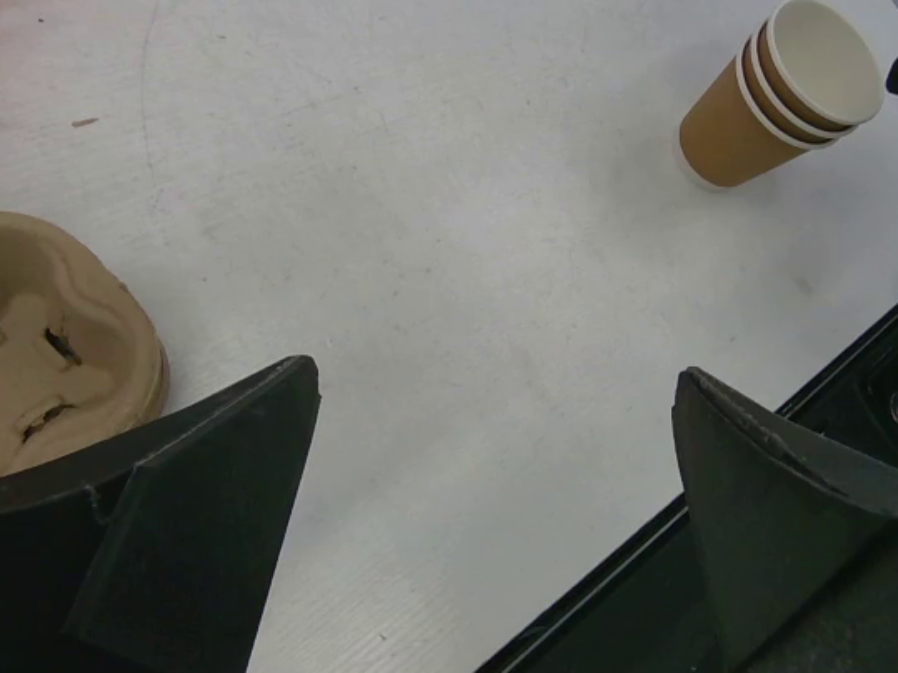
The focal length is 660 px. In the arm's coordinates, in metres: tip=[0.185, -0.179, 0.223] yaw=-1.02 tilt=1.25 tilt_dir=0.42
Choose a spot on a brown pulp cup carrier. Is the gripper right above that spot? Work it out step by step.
Brown pulp cup carrier: at (52, 345)
Going straight down, the gripper lands at: (351, 461)
Error right in the image ≈ -0.133 m
Error up in the image ≈ 0.037 m
Image right, in the arm's axes = (cos(yaw), sin(yaw)) = (cos(-1.02), sin(-1.02)) = (0.523, -0.852)
Image up, in the arm's axes = (-sin(yaw), cos(yaw)) = (0.852, 0.523)
Move = error right · image right + error up · image up = -0.133 · (0.523, -0.852) + 0.037 · (0.852, 0.523) = (-0.038, 0.133) m
Goal = tip + move = (0.185, -0.179) + (-0.038, 0.133) = (0.147, -0.046) m
Distance to move = √((-0.038)² + 0.133²) = 0.138 m
Lined up (within 0.02 m)? 0.138 ≥ 0.02, so no
